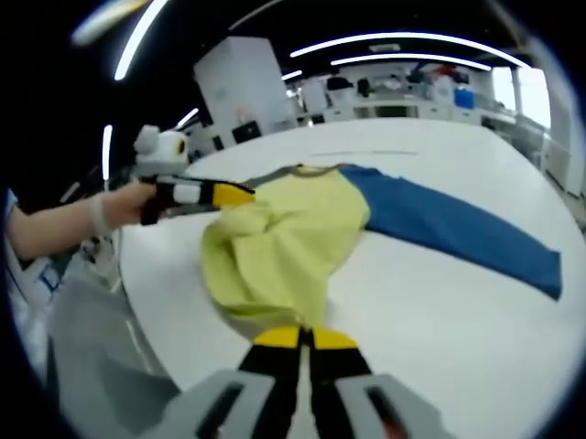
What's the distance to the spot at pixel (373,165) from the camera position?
0.378 meters
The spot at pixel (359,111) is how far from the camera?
2.057 meters
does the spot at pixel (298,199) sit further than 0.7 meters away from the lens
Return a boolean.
false
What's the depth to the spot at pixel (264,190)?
0.408 meters
